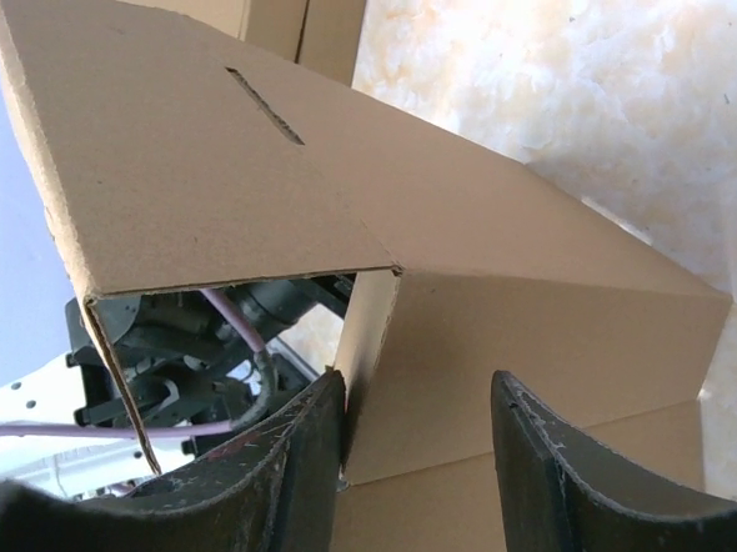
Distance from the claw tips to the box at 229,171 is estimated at 7.4 cm.
